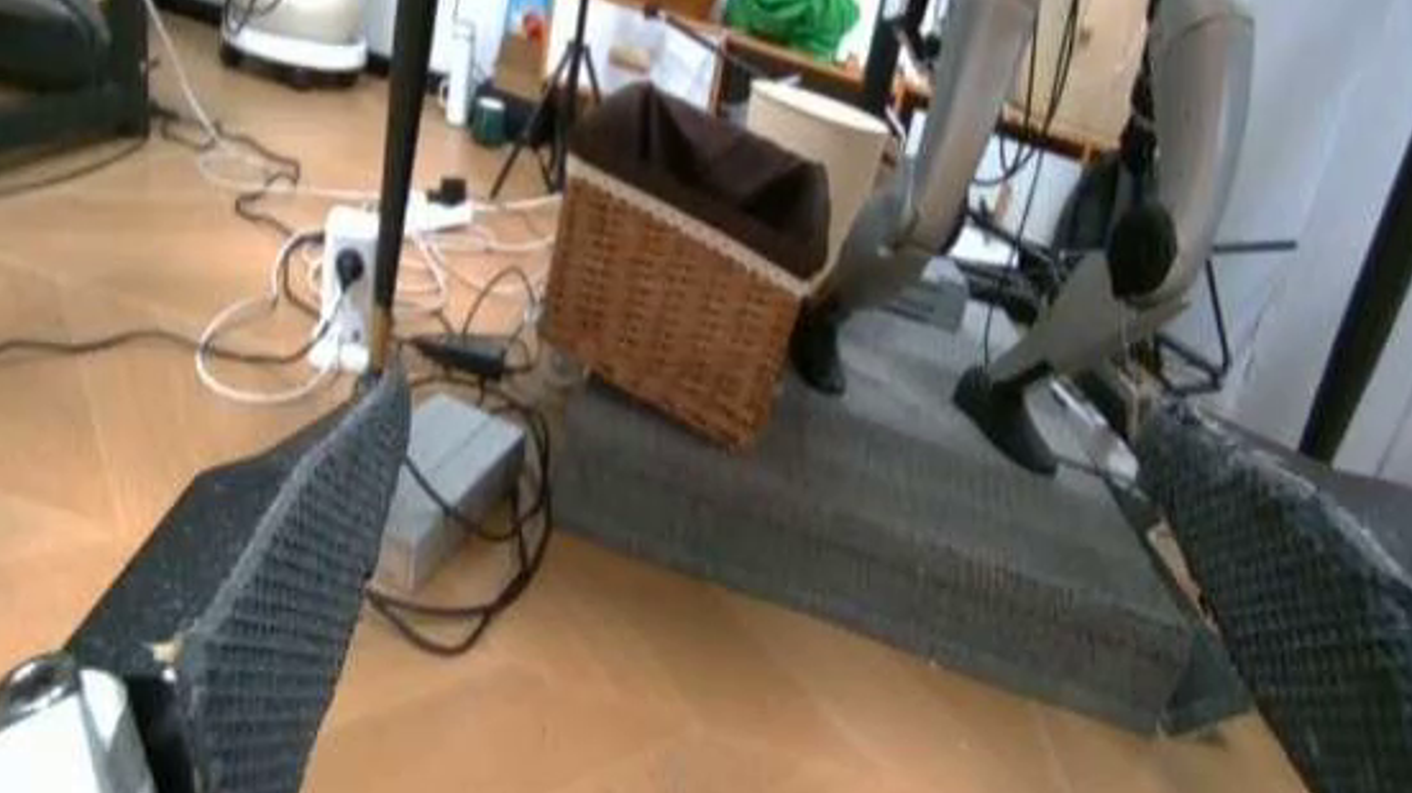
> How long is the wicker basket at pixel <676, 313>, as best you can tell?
About 29.3 cm.
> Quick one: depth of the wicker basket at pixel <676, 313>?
About 99.5 cm.
